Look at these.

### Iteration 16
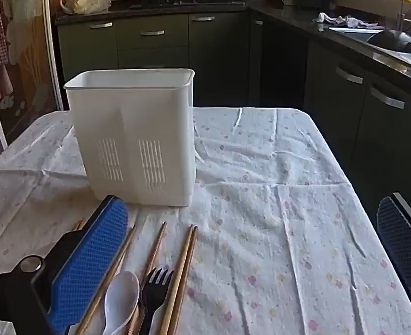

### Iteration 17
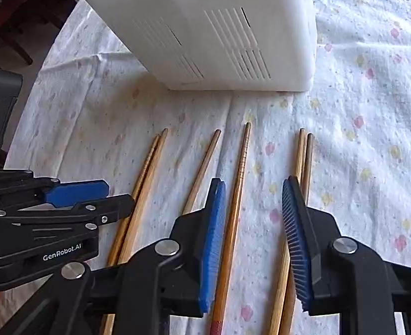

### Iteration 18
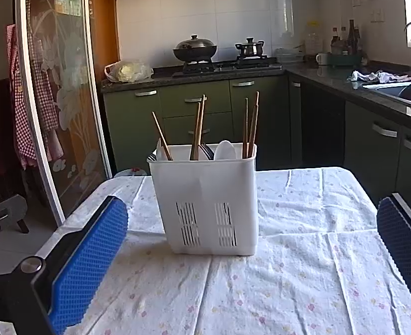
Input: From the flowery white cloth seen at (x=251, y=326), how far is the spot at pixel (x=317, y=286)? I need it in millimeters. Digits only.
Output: 103
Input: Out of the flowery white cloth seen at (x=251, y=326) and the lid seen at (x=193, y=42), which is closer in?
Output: flowery white cloth
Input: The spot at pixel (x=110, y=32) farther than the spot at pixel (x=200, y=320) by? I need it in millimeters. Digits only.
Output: 1881
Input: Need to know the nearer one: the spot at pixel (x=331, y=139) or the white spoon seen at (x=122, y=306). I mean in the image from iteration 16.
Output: white spoon seen at (x=122, y=306)
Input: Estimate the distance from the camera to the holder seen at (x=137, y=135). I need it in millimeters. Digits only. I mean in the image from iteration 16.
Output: 327
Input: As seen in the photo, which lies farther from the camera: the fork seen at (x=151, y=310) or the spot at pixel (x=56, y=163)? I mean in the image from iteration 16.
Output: spot at pixel (x=56, y=163)
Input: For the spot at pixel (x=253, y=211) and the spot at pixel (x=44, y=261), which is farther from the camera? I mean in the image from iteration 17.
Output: spot at pixel (x=253, y=211)
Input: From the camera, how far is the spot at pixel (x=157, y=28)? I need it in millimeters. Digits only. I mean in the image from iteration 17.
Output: 185
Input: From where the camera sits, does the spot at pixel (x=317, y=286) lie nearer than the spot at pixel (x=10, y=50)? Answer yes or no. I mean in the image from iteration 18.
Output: yes
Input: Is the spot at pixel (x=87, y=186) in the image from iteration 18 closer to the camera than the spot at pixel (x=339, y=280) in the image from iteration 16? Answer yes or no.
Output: no
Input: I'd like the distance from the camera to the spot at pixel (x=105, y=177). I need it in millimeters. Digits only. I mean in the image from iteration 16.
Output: 369
